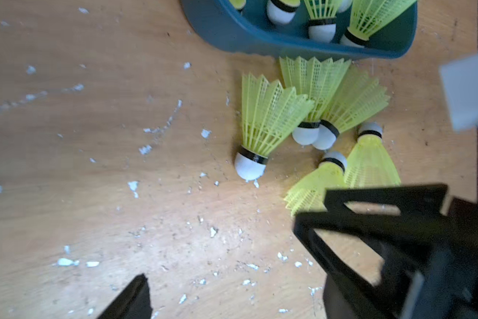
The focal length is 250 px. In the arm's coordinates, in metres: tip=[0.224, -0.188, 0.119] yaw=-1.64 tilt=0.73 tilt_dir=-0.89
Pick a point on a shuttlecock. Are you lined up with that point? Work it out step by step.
Shuttlecock: at (275, 109)
Going straight down, the gripper lands at: (152, 216)
Offset right in the image ≈ 0.082 m
Offset up in the image ≈ 0.077 m
Image right, in the arm's axes = (cos(yaw), sin(yaw)) = (cos(-1.64), sin(-1.64)) = (-0.069, -0.998)
Image up, in the arm's axes = (-sin(yaw), cos(yaw)) = (0.998, -0.069)
Move = offset right × image right + offset up × image up = 0.082 × (-0.069, -0.998) + 0.077 × (0.998, -0.069) = (0.071, -0.087) m
Target = tip + move = (0.224, -0.188) + (0.071, -0.087) = (0.295, -0.275) m
Length of the move = √(0.071² + (-0.087)²) = 0.112 m
Lined up (within 0.02 m)? 0.112 ≥ 0.02, so no
